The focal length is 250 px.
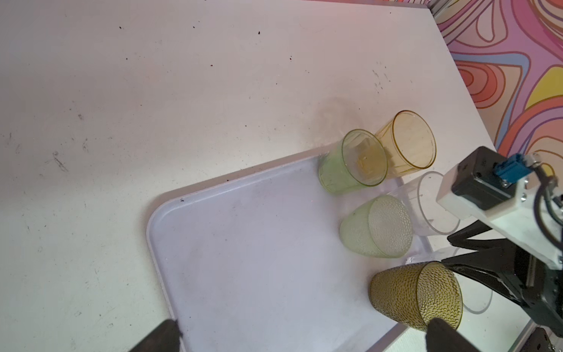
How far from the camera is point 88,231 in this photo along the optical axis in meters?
0.266

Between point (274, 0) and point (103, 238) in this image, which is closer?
point (103, 238)

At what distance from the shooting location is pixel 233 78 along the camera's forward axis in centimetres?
37.9

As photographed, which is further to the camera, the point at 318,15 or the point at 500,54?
the point at 500,54

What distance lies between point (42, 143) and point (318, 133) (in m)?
0.326

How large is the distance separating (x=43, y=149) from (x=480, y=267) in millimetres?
437

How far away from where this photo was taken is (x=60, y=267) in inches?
9.85

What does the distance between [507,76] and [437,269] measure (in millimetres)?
583

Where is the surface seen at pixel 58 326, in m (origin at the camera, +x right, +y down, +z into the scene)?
(-0.197, 0.126, 0.237)

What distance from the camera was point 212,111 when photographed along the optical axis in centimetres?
35.2

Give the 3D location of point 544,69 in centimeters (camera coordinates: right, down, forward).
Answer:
(58.7, -22.1, 52.8)

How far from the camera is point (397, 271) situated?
0.312m

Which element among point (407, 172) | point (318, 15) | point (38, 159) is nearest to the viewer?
point (38, 159)

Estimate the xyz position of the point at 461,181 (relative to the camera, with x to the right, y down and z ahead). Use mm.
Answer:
(133, 4, 177)

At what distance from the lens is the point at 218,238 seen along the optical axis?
0.303 m

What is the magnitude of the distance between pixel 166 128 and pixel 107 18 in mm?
146

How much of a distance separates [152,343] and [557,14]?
0.824m

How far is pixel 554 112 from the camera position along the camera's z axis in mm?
526

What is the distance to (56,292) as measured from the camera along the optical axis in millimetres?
244

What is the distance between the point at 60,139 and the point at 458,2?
2.864 ft

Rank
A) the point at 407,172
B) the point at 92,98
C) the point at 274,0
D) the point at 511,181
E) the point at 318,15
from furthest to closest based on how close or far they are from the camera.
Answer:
the point at 318,15
the point at 274,0
the point at 407,172
the point at 92,98
the point at 511,181

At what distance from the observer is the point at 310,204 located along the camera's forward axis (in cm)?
35.9

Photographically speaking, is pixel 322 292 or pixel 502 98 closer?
pixel 322 292
